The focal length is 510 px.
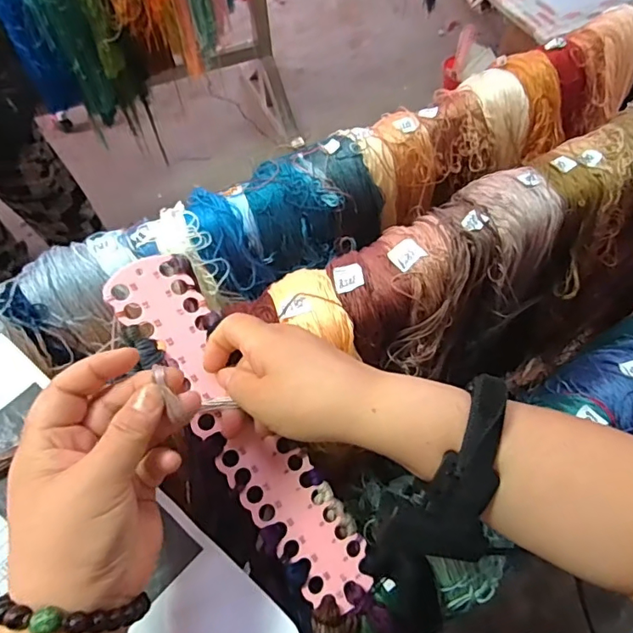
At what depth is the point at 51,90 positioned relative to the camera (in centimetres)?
149.3

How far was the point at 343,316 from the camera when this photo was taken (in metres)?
0.412

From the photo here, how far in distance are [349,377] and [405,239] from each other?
0.184m

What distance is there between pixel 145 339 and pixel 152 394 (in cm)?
9.1

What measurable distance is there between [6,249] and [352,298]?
1.113 metres

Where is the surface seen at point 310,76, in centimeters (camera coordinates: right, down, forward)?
(-1.6, -111.1, 237.0)

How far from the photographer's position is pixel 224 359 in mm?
372

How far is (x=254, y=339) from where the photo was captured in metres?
0.340

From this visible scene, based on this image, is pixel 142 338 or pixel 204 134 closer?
pixel 142 338

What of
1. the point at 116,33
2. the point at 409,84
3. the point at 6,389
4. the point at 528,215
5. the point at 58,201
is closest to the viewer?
the point at 6,389

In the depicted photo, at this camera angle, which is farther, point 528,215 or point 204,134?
point 204,134

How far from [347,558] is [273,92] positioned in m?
1.946

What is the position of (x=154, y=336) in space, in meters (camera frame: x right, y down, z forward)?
(-0.114, 0.015, 0.374)

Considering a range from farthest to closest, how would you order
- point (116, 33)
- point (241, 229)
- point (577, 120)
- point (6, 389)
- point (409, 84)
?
point (409, 84)
point (116, 33)
point (577, 120)
point (241, 229)
point (6, 389)

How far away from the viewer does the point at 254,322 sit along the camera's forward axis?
1.148ft

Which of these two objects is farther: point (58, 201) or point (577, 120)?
point (58, 201)

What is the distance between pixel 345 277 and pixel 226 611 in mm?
261

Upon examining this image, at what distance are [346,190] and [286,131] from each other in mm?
1606

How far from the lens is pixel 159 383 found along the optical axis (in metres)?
0.289

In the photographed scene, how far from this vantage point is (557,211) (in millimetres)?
475

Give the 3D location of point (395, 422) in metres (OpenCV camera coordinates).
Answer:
(0.048, 0.063, 0.296)

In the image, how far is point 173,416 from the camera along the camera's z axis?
294 mm

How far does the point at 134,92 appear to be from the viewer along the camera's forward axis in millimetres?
1678
